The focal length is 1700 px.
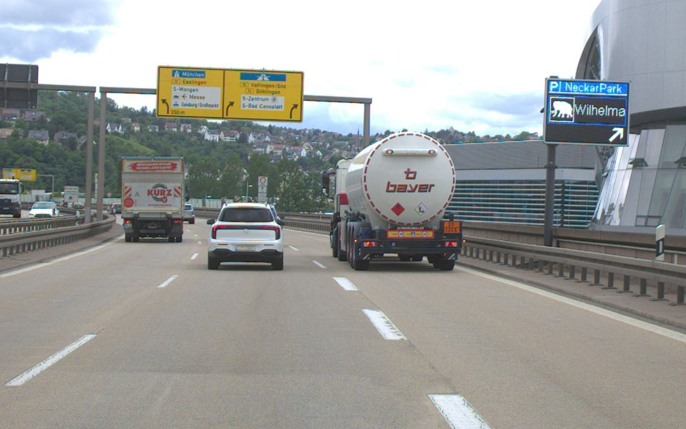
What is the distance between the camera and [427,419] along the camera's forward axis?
12355 millimetres

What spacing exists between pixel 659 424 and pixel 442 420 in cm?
156

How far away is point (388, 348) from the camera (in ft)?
60.6

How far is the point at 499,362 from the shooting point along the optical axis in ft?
55.7

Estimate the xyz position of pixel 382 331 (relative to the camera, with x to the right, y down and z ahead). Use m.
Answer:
(0.49, 1.44, 20.98)

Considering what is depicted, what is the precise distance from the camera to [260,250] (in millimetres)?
40584

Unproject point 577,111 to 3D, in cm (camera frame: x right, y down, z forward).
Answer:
(578, -252, 4177)

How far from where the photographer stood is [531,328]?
21781mm

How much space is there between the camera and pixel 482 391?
14311 mm

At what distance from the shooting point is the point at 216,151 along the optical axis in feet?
227

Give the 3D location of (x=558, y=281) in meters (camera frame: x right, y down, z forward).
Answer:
(4.26, 1.32, 33.53)

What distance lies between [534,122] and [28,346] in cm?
2532

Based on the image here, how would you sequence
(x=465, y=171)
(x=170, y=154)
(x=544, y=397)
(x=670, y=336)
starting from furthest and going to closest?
(x=170, y=154), (x=465, y=171), (x=670, y=336), (x=544, y=397)

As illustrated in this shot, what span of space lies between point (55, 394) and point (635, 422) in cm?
464

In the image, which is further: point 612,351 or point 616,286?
point 616,286

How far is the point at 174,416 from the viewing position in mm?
12338

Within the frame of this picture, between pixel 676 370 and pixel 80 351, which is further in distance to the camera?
pixel 80 351

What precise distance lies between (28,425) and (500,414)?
3.50 meters

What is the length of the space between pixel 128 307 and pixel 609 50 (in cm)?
1990

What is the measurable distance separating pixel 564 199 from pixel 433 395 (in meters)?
28.5

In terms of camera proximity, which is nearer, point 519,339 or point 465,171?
point 519,339

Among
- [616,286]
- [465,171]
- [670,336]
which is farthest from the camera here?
[465,171]

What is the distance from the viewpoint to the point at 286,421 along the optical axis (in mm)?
12179
